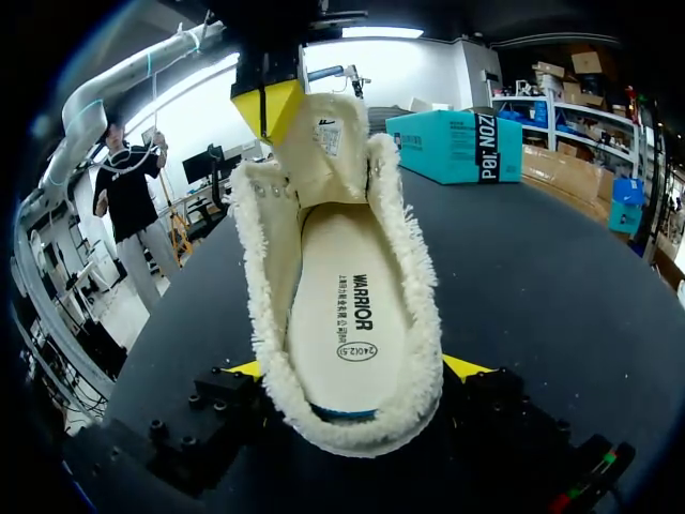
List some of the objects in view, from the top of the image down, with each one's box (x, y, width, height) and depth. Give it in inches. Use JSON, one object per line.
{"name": "teal cardboard box", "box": [386, 110, 136, 74], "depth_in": 13.2}
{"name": "black computer monitor", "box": [183, 146, 41, 38], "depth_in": 89.3}
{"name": "black computer monitor", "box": [219, 154, 23, 25], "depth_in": 103.4}
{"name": "yellow tripod", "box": [159, 170, 34, 97], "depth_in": 84.5}

